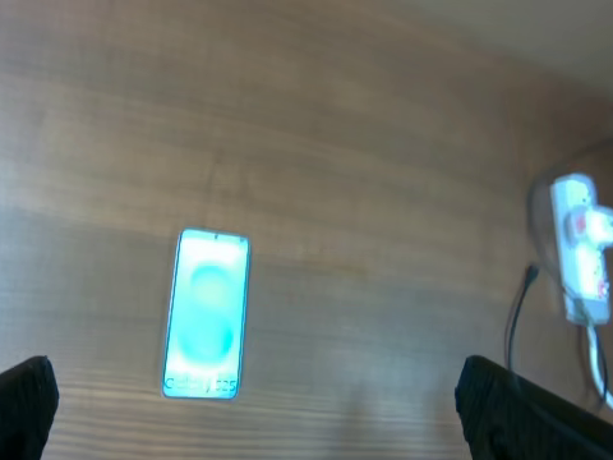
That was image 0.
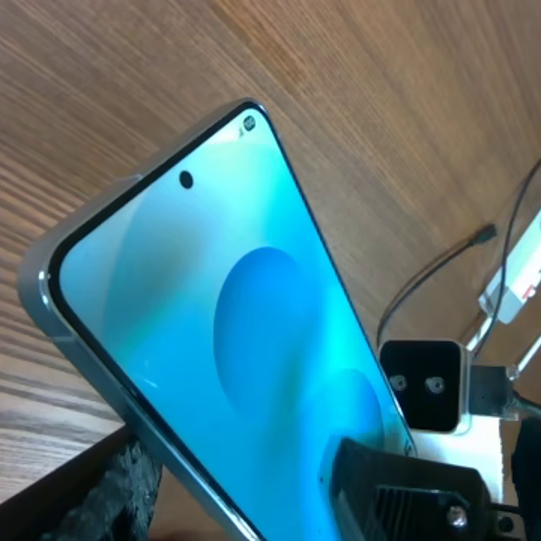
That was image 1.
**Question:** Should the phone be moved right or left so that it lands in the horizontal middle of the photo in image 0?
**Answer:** right

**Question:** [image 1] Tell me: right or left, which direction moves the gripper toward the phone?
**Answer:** left

